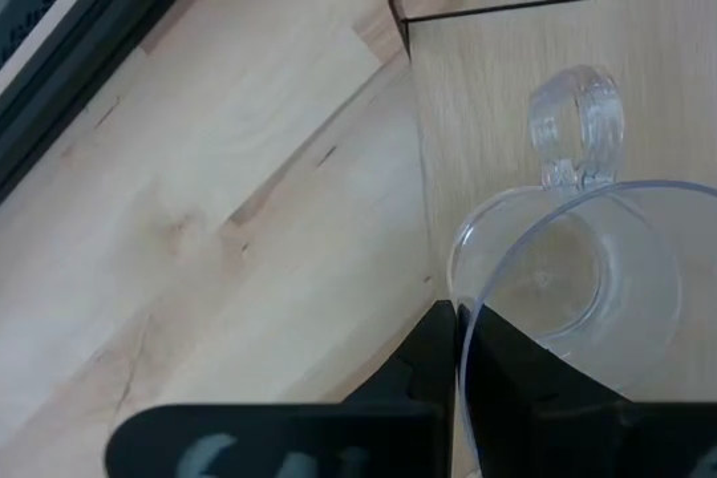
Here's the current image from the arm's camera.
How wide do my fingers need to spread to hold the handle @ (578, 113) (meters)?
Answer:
It's about 0.034 meters across.
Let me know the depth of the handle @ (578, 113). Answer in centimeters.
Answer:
The handle @ (578, 113) sits about 15.8 centimeters away.
